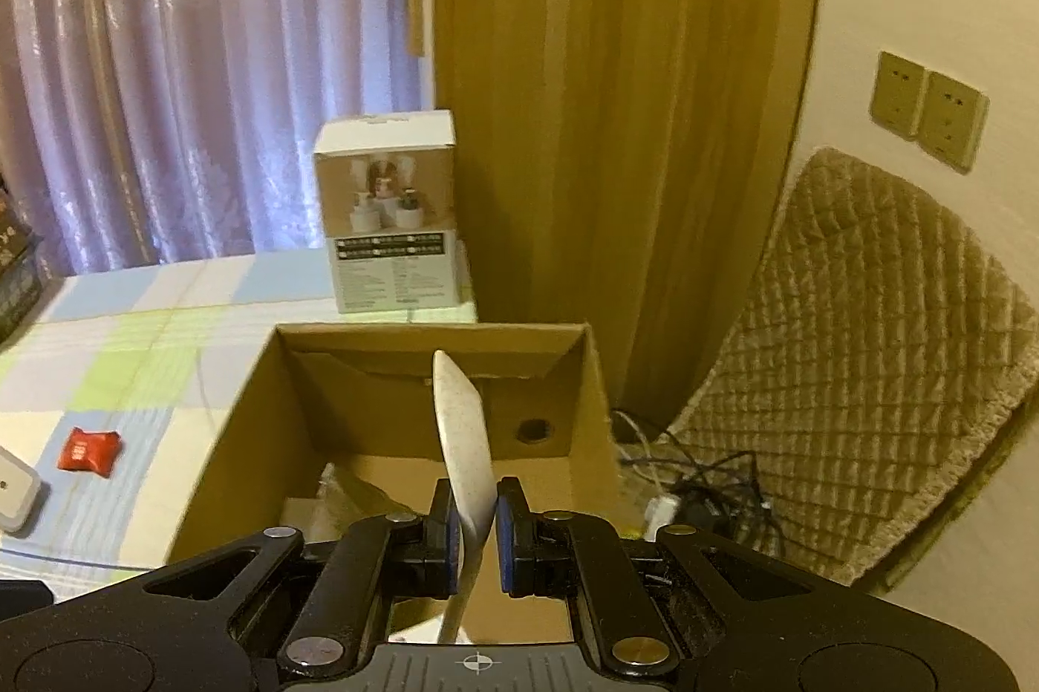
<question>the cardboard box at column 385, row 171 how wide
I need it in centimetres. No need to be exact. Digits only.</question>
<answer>13</answer>
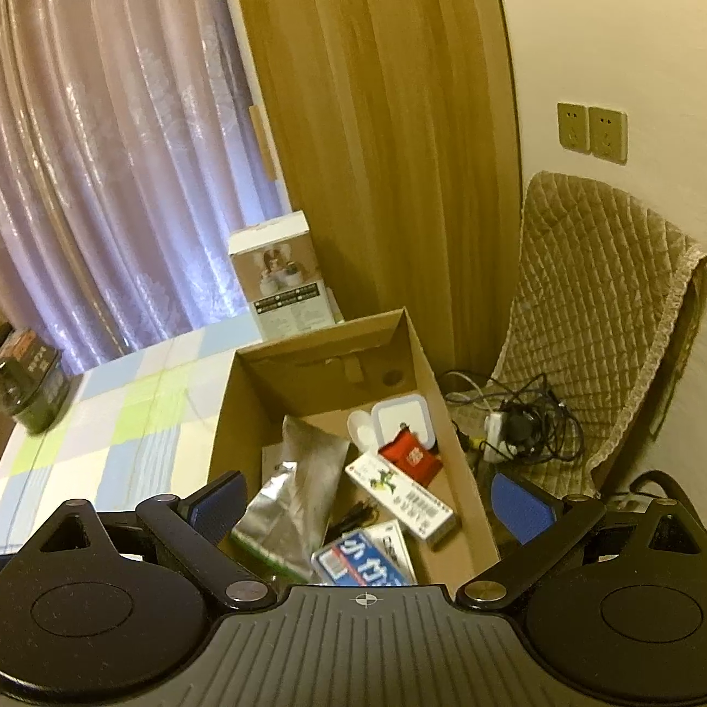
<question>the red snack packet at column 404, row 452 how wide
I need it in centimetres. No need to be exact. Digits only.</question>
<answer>4</answer>
